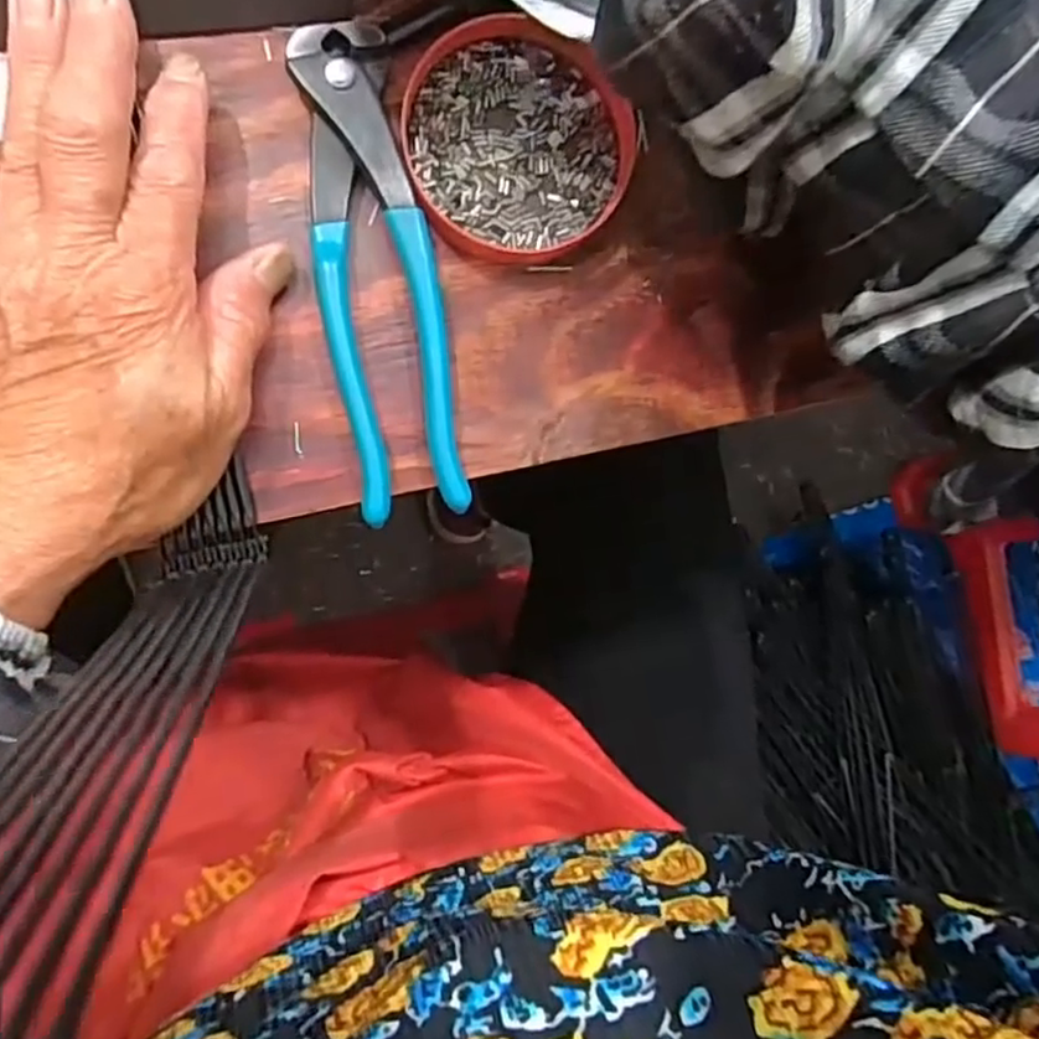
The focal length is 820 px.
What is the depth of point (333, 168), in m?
0.271
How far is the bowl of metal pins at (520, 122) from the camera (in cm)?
28.6
